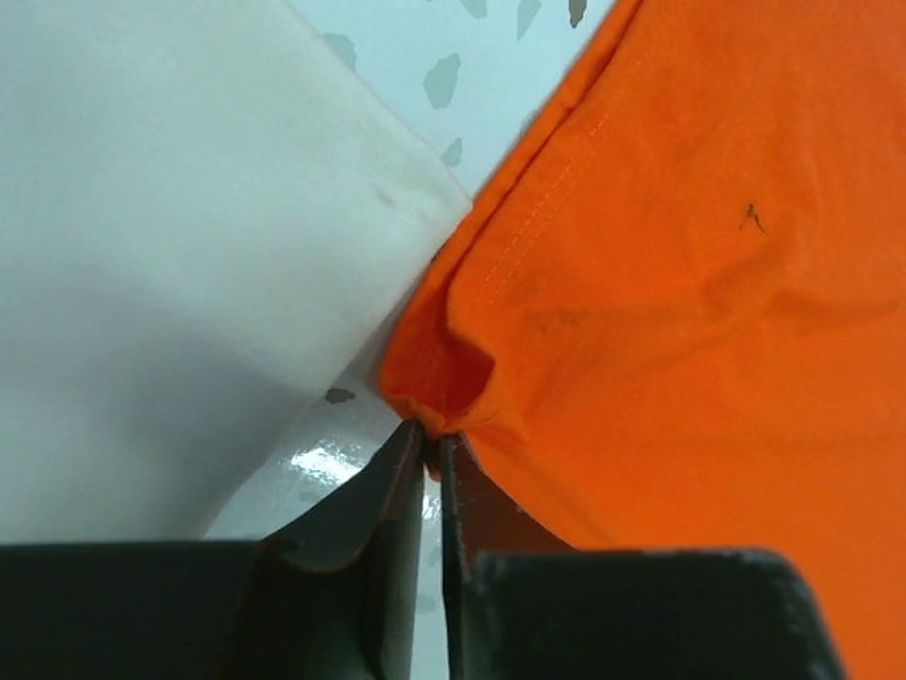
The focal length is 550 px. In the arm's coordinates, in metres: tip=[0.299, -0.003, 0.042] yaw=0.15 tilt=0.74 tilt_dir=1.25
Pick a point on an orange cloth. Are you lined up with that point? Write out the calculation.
Orange cloth: pixel (656, 326)
Where the gripper would land if it went straight down: (402, 408)
Error right in the image ≈ 0.100 m
Error up in the image ≈ 0.019 m
Image right, in the arm's axes = (cos(yaw), sin(yaw)) = (cos(0.15), sin(0.15)) = (0.989, 0.149)
Image up, in the arm's axes = (-sin(yaw), cos(yaw)) = (-0.149, 0.989)
Move = error right * image right + error up * image up = 0.100 * (0.989, 0.149) + 0.019 * (-0.149, 0.989) = (0.096, 0.034) m
Target = tip + move = (0.299, -0.003) + (0.096, 0.034) = (0.395, 0.031) m
Distance to move = sqrt(0.096^2 + 0.034^2) = 0.102 m
Lined up (within 0.02 m)? 0.102 >= 0.02, so no
